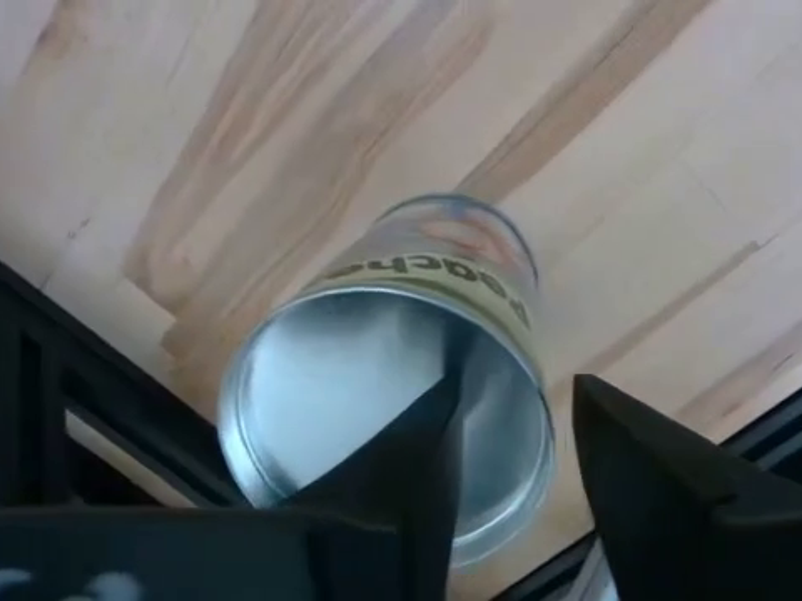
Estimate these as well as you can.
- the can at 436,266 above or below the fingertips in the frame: Above.
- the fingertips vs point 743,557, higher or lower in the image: Higher.
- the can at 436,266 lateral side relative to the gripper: Left.
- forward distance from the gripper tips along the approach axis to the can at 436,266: 11 mm.
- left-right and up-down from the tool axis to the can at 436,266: 16 mm to the left and 25 mm up.
